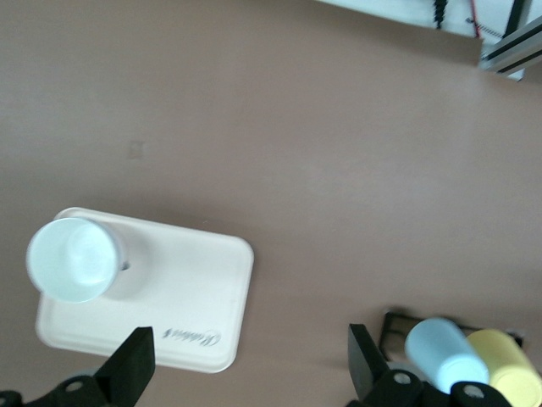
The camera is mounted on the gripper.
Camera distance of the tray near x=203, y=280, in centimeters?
about 51.8 centimeters
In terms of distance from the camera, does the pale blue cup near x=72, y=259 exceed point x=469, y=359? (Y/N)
Y
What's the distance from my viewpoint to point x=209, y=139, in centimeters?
about 50.5 centimeters
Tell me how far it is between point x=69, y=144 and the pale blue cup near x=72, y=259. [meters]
about 0.175 meters
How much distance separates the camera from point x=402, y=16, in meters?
about 0.509 meters
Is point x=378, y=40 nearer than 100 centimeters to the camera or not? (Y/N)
Y
